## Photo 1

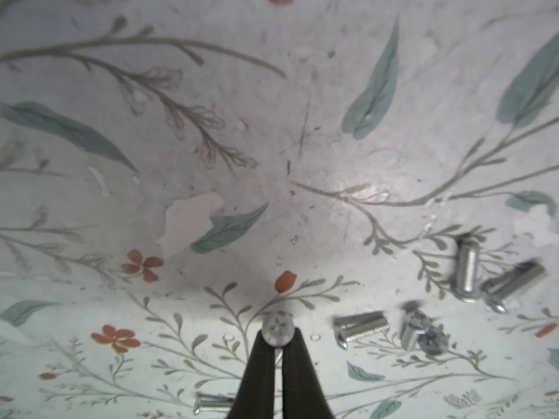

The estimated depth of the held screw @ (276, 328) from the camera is 96 mm.
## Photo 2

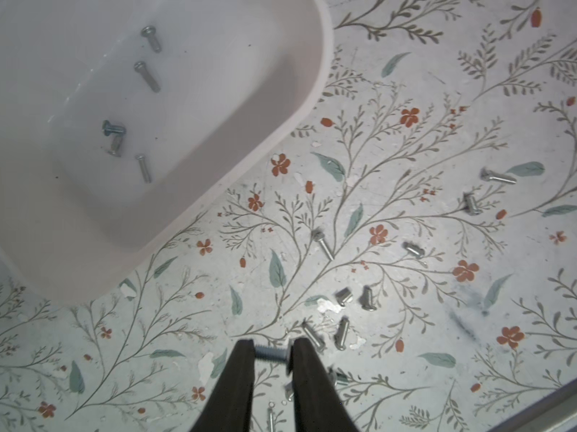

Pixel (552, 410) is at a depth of 208 mm.
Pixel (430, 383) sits 210 mm from the camera.
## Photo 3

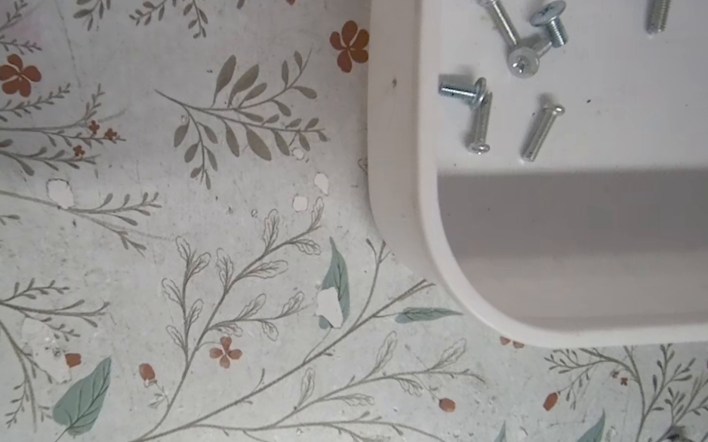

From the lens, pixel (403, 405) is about 229 mm away.
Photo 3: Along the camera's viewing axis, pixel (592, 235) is 247 mm out.
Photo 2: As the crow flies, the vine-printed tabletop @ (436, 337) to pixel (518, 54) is 208 mm.
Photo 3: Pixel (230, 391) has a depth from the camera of 202 mm.
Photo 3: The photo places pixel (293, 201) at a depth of 208 mm.
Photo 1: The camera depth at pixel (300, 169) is 72 mm.
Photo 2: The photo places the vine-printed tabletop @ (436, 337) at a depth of 205 mm.
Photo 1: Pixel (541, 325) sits 107 mm from the camera.
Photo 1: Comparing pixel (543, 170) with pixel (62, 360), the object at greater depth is pixel (62, 360).
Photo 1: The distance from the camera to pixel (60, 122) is 66 mm.
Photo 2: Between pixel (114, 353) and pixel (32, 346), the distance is 87 mm.
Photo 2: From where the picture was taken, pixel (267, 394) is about 219 mm away.
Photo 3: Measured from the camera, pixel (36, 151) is 172 mm away.
